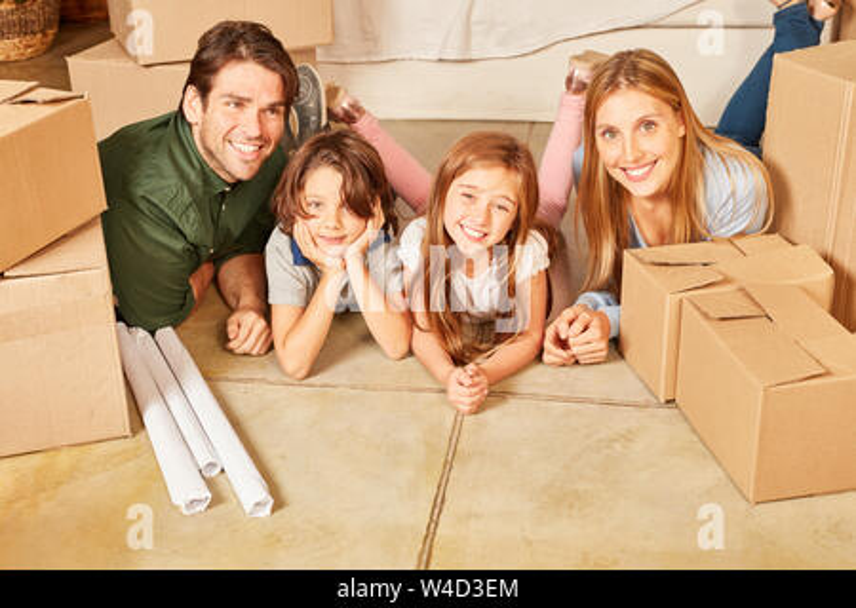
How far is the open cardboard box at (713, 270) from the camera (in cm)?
158.4
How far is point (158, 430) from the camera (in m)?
1.475
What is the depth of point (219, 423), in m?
1.496
